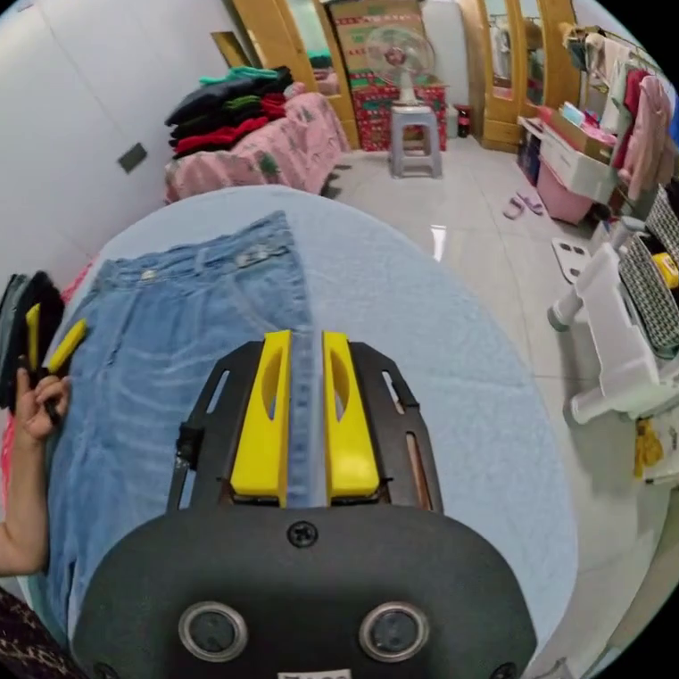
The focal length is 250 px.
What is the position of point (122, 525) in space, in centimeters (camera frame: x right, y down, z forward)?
(-22.2, 19.9, 14.8)

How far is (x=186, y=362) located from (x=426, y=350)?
23.5 cm

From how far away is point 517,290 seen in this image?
107.3 cm

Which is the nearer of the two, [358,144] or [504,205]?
[504,205]

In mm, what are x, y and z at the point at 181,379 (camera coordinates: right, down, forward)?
(-163, 41, 220)

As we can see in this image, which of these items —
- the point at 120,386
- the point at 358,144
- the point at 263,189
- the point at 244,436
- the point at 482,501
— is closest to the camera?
the point at 244,436

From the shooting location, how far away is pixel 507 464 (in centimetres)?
15.2

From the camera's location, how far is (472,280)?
1.136 metres

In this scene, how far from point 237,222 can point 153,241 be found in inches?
8.99

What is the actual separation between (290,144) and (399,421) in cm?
138.7

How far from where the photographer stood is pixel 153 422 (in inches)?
7.88

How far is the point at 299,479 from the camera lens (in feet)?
0.549

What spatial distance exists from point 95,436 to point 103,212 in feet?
3.524

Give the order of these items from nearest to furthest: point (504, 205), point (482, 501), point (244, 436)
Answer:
1. point (244, 436)
2. point (482, 501)
3. point (504, 205)

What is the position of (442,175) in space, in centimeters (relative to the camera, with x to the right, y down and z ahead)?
(81.5, -123.8, 159.8)

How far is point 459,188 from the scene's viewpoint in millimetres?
1497

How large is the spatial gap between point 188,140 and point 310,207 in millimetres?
1035

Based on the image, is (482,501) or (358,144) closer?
(482,501)

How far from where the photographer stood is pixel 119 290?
332 mm

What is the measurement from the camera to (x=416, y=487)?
61 mm

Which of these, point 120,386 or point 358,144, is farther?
point 358,144

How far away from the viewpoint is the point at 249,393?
0.268ft

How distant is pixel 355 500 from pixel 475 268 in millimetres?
1375
